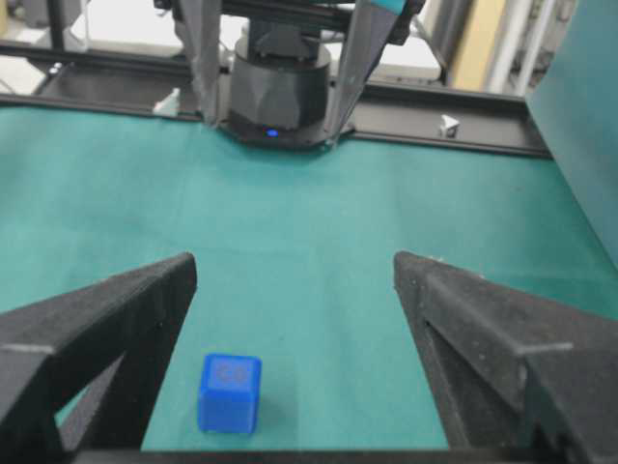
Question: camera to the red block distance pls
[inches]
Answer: Not in the image.

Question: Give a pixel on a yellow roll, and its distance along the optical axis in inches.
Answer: Yellow roll not visible.

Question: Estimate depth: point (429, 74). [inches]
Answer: 41.3

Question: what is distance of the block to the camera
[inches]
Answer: 15.8

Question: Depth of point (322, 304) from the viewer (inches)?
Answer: 21.2

